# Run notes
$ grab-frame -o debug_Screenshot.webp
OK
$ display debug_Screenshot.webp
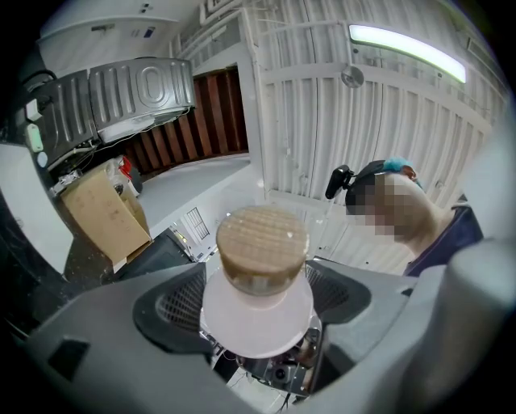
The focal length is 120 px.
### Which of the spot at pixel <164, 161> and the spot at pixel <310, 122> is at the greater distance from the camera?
the spot at pixel <164, 161>

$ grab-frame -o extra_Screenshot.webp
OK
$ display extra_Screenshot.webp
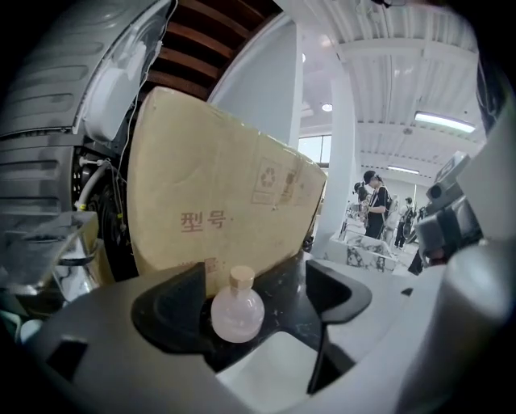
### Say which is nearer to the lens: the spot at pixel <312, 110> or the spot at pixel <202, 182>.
the spot at pixel <202, 182>

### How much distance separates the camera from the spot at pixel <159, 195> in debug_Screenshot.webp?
1.28 meters

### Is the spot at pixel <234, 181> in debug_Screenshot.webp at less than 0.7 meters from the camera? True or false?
false

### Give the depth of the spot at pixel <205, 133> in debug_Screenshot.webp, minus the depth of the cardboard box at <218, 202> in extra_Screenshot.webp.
1.50 meters

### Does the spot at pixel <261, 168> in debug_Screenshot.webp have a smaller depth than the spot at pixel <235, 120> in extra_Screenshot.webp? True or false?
false

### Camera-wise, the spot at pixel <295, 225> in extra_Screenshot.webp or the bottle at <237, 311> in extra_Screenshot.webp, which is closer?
the bottle at <237, 311> in extra_Screenshot.webp

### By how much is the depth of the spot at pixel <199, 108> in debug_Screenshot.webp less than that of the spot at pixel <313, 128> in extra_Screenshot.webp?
2.34 meters

